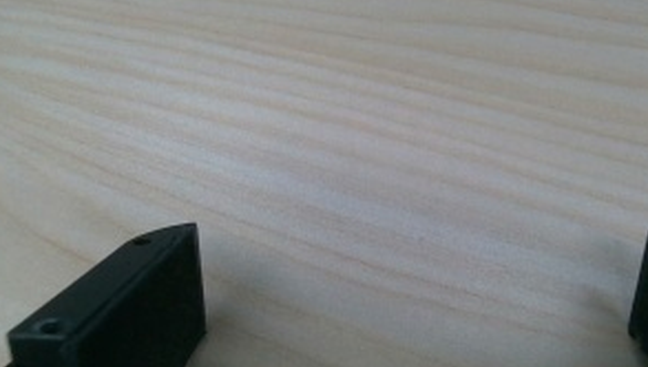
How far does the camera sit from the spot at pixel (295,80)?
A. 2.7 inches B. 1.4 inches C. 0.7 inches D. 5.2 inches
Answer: D.
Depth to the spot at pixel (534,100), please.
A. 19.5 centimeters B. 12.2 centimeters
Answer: B.
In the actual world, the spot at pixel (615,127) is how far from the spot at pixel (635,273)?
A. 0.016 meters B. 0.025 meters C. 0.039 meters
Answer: C.
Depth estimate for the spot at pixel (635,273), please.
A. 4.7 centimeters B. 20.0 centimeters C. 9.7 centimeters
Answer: C.
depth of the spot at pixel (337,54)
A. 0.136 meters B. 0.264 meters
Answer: A.
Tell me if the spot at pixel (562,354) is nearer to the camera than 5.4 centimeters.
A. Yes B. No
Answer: B.
